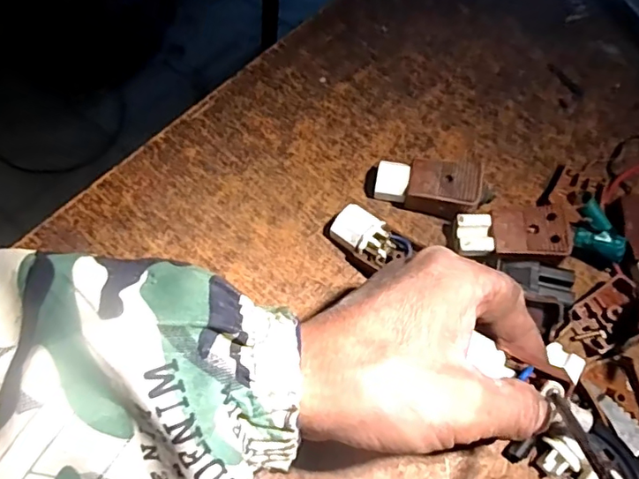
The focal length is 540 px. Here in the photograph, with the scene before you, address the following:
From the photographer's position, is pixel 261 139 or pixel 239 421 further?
pixel 261 139

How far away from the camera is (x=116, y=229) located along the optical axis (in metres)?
0.300

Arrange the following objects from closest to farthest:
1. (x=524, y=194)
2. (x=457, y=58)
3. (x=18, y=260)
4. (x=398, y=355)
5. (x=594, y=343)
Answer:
(x=398, y=355)
(x=18, y=260)
(x=594, y=343)
(x=524, y=194)
(x=457, y=58)

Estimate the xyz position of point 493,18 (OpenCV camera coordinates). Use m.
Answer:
(0.126, -0.160, 0.398)

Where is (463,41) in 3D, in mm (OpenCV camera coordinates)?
(101, -140, 385)

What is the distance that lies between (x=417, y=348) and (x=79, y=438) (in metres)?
0.125

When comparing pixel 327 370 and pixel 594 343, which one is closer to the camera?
pixel 327 370

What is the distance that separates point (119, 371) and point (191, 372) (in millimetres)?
24

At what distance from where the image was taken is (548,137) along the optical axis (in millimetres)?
354

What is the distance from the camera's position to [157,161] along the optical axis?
321 millimetres

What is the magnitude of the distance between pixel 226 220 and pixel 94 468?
15.6cm

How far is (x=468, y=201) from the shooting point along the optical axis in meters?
0.301

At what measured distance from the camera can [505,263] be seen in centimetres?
29.5

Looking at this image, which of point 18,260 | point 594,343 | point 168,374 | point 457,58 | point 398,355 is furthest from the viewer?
point 457,58

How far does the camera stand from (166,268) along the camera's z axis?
0.224 m

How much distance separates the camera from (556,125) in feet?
1.174

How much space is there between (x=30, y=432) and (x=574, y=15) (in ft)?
1.409

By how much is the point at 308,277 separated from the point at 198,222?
7.1 centimetres

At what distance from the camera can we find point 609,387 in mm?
279

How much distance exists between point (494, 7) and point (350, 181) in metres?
0.191

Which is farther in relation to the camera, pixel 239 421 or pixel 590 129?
pixel 590 129

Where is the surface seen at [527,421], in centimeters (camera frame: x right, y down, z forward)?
(8.1, 7.1, 21.0)

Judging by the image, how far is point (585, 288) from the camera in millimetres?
305
